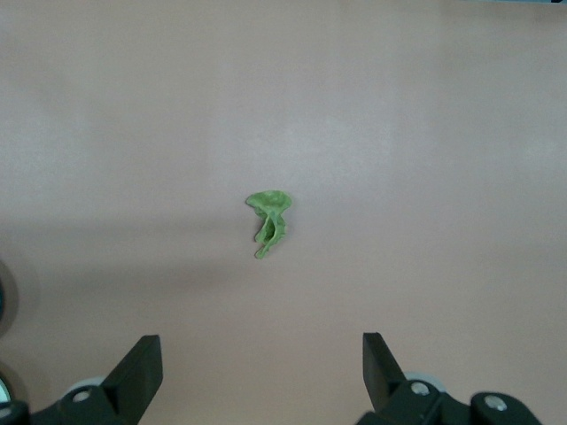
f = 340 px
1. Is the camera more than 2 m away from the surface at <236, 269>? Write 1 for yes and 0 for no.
0
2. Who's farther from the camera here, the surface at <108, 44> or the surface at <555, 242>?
the surface at <555, 242>
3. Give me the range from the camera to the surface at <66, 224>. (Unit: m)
0.598 m
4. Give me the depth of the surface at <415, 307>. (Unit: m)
0.666 m
